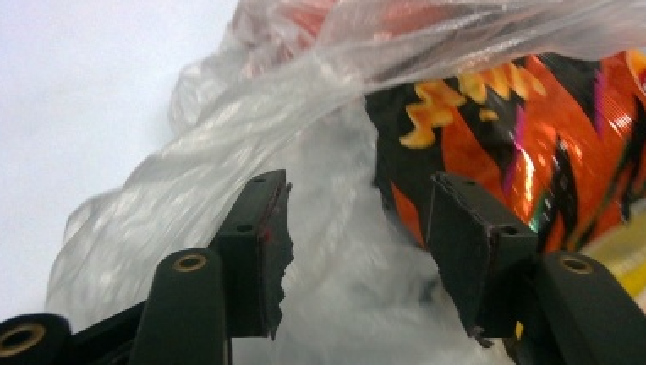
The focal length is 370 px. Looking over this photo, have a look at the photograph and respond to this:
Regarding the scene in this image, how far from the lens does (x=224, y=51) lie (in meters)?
0.248

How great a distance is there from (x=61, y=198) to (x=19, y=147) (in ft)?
0.148

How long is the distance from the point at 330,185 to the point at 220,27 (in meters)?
0.157

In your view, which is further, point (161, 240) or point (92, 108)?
point (92, 108)

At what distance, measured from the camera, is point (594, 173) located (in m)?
0.114

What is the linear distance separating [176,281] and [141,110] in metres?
0.185

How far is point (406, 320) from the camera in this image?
162 mm

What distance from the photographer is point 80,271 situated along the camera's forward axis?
0.551 ft

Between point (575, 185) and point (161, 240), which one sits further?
point (161, 240)

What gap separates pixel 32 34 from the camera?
0.251 metres

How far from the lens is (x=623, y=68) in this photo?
5.88 inches

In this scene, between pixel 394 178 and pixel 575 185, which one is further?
pixel 394 178

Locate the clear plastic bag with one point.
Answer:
(306, 156)

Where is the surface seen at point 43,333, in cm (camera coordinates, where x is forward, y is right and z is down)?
(5.7, -4.4, 2.4)

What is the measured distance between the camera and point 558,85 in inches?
5.39

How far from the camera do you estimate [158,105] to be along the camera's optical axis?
0.733 ft

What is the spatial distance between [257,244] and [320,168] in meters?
0.127

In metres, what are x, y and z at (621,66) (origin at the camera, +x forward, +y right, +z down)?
(0.150, 0.123, -0.048)
